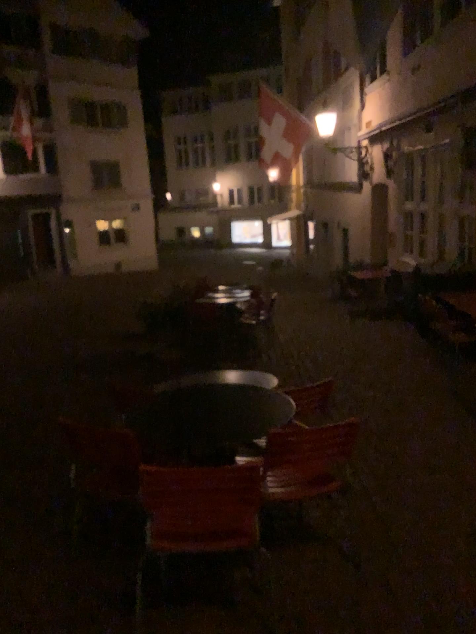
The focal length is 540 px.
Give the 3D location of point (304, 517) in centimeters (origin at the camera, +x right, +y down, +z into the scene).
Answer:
(38, 115, 297)

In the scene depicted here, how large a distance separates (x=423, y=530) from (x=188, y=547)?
1414 mm

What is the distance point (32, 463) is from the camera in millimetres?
3744

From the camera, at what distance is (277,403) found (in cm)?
255

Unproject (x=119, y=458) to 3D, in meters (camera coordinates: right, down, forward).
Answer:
(-0.52, 0.65, 2.35)

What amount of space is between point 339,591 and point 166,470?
3.53 feet

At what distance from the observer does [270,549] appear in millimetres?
2668

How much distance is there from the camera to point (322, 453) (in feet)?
7.87

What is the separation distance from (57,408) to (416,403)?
325 cm

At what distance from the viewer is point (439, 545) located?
2654mm

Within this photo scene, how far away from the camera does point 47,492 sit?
330 centimetres

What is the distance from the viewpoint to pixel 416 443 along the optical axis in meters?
3.90

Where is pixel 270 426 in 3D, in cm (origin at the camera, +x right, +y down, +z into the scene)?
(15, 51, 236)

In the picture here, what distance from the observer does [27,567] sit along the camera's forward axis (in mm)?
2549

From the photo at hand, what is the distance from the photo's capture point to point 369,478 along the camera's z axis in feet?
11.2
